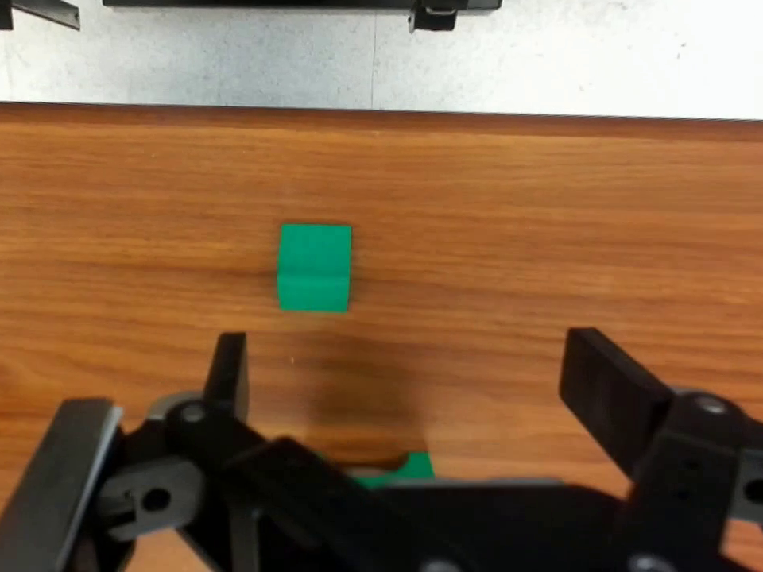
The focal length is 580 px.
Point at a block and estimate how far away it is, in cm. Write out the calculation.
Pixel: (315, 268)
Edges: (312, 311), (315, 224)
Size in the image = √((315 - 312)² + (311 - 224)²) = 87 px
Real size ≈ 3.6 cm
Depth = focal length · real size / size in the image = 580 · 3.6 / 87 = 24.0 cm
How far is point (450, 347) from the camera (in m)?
0.254
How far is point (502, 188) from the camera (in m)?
0.232
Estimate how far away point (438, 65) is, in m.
0.901
